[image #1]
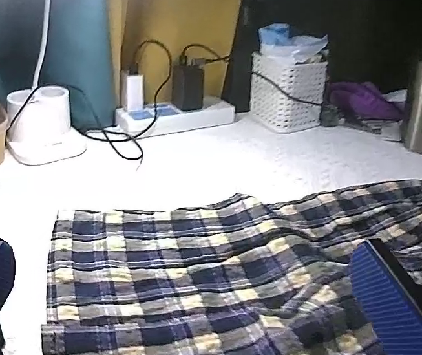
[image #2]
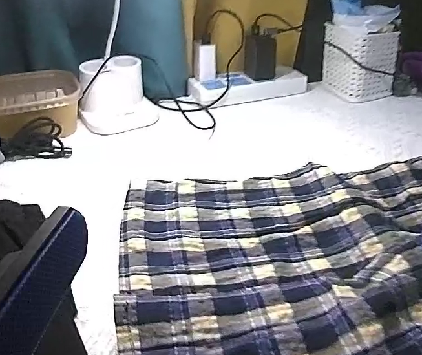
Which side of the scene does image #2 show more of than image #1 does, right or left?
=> left
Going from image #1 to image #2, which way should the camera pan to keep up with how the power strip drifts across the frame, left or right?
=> right
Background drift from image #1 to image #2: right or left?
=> right
